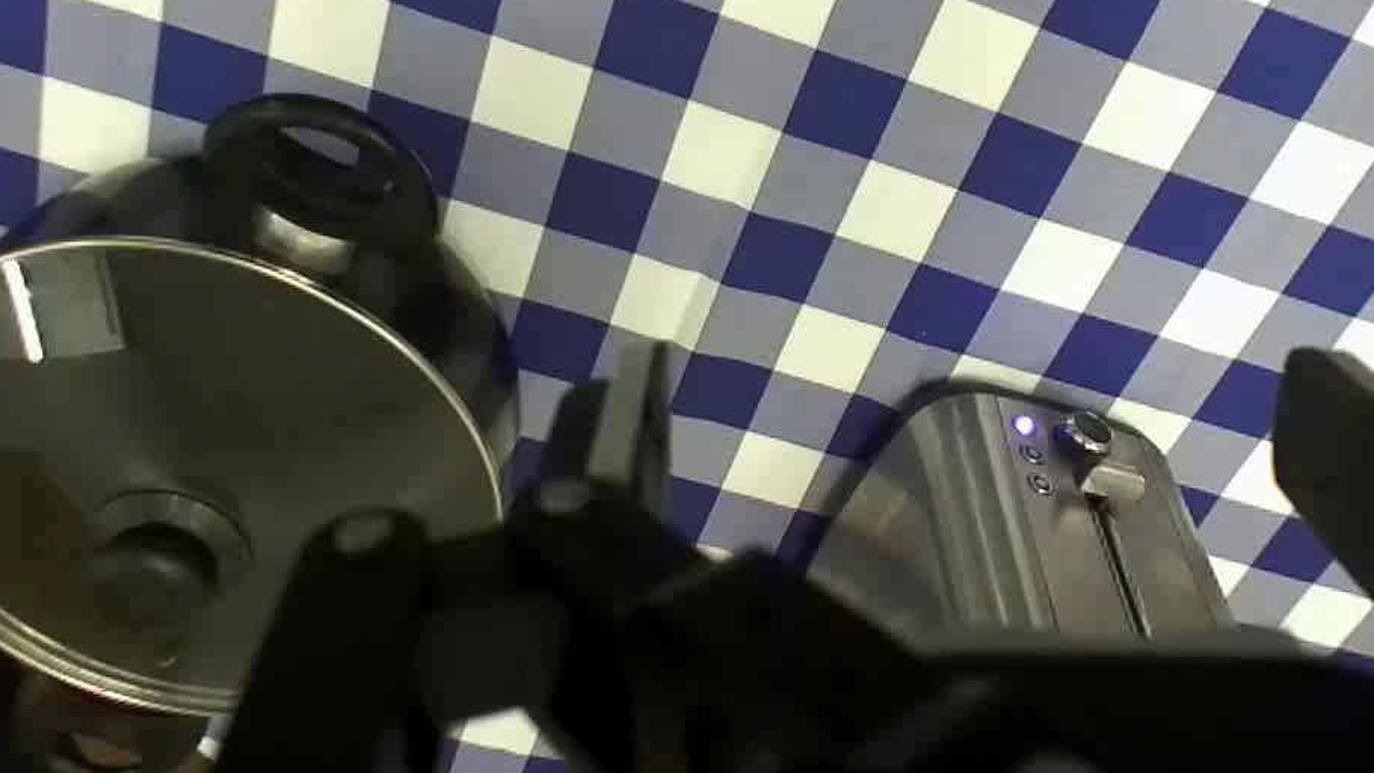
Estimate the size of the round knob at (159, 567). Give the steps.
Physical span ≈ 4.6 cm
Opposite edges: (107, 620), (192, 535)
Span in the image = √((192 - 107)² + (620 - 535)²) = 120 px
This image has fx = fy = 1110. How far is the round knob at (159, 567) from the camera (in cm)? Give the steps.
Distance from the camera = focal length · physical span / span in the image = 1110 · 4.6 / 120 = 42.5 cm
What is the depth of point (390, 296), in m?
0.442
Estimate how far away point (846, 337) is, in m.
0.561
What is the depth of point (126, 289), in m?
0.415
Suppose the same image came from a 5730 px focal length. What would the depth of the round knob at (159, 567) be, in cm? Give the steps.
Distance from the camera = focal length · physical span / span in the image = 5730 · 4.6 / 120 = 219.6 cm
